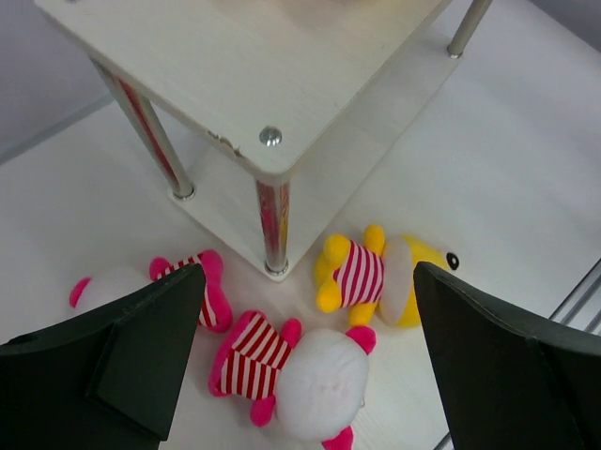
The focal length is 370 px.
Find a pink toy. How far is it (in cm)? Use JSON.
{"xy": [307, 379], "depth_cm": 40.2}
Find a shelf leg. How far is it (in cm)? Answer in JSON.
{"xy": [274, 197], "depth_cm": 25.2}
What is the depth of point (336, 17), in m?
0.229
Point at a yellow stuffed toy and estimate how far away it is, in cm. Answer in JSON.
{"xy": [368, 276], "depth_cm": 46.3}
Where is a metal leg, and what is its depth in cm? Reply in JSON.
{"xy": [136, 107], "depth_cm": 31.1}
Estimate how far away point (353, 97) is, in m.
0.210
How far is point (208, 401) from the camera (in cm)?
46.1
